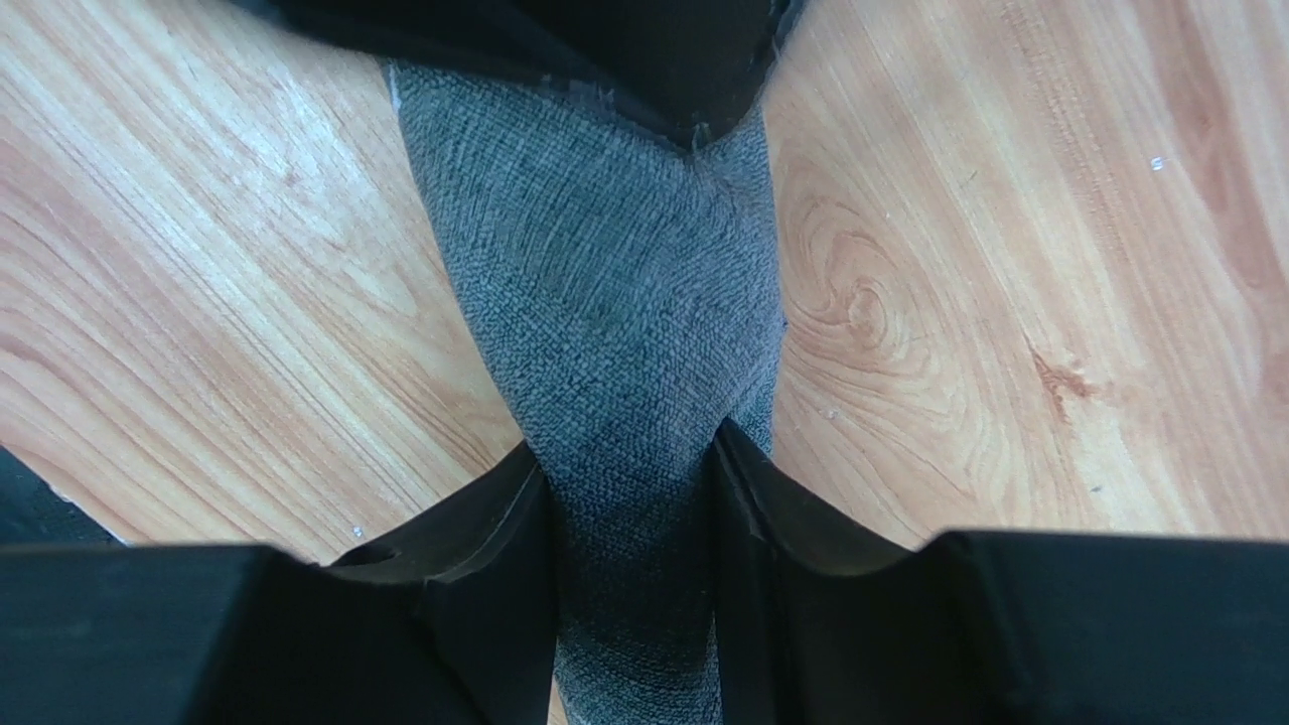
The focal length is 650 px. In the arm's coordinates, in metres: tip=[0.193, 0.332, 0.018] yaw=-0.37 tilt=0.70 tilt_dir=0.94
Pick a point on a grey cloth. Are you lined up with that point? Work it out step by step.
Grey cloth: pixel (606, 233)
Where the gripper would land if it went straight down: (633, 435)
Offset right in the picture ~ -0.010 m
Offset up in the picture ~ 0.046 m
Picture right, in the arm's axes = (cos(yaw), sin(yaw)) = (cos(-0.37), sin(-0.37)) = (0.932, -0.362)
Picture up, in the arm's axes = (-sin(yaw), cos(yaw)) = (0.362, 0.932)
Move = offset right * picture right + offset up * picture up = -0.010 * (0.932, -0.362) + 0.046 * (0.362, 0.932) = (0.007, 0.046) m
New position = tip + move = (0.193, 0.332) + (0.007, 0.046) = (0.200, 0.378) m
Length of the move = sqrt(0.007**2 + 0.046**2) = 0.047 m
Lined up (within 0.02 m)? 0.047 >= 0.02, so no
